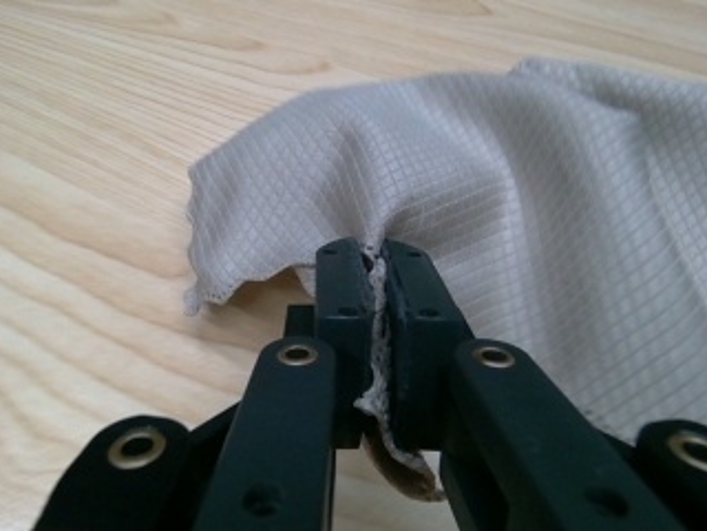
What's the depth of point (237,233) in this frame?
Maybe 12.6 centimetres.

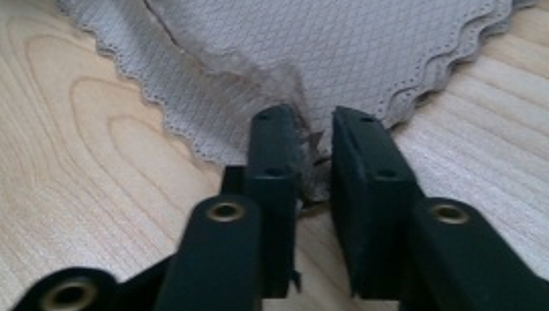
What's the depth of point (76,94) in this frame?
Maybe 14.0 centimetres.

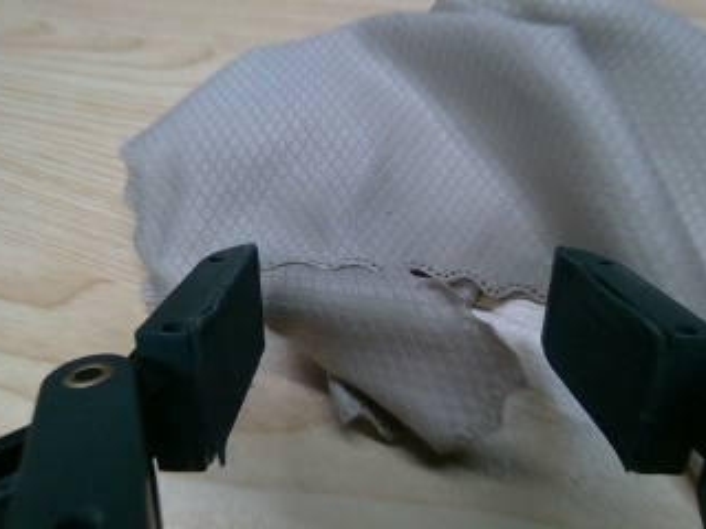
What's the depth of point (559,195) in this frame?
Maybe 11.3 centimetres.

